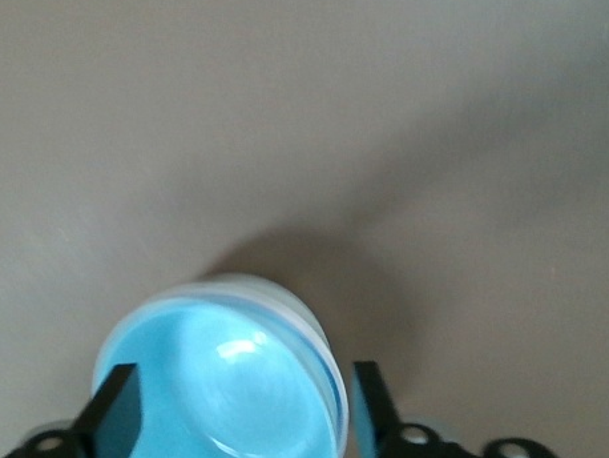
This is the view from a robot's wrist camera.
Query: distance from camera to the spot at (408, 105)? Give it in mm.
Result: 239 mm
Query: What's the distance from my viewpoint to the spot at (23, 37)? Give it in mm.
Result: 251 mm
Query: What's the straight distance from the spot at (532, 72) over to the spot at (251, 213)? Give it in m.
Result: 0.146 m
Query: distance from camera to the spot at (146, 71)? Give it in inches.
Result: 9.8 in
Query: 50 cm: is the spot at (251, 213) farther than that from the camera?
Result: no
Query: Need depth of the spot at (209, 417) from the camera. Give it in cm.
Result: 25.9 cm
